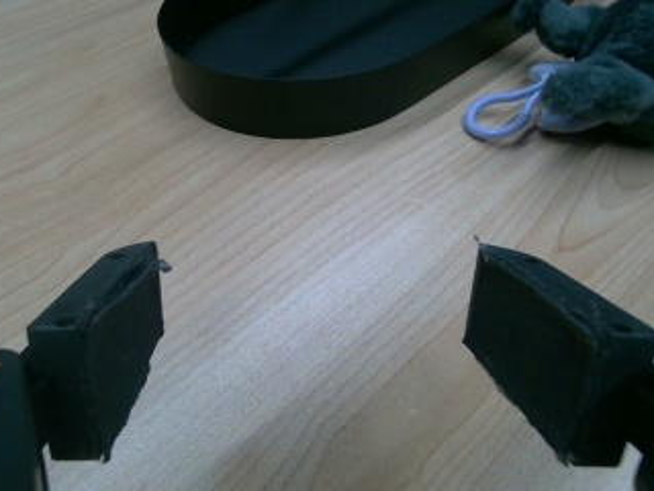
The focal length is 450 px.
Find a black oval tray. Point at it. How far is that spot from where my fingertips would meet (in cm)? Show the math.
Where the fingertips would meet: pixel (309, 275), depth ~ 11.4 cm
Black oval tray: pixel (295, 68), depth ~ 24.2 cm
Forward = object depth - fingertip depth = 24.2 - 11.4 = 12.8 cm
Right of the fingertips ~ 0.3 cm
Down from the fingertips ~ -10.4 cm
Distance = sqrt(forward**2 + right**2 + down**2) = sqrt(12.8**2 + 0.3**2 + (-10.4)**2) = 16.5 cm
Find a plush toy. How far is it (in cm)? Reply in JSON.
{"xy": [630, 86], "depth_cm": 16.0}
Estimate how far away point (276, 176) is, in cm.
19.6
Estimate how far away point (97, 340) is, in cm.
7.0
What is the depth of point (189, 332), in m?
0.152
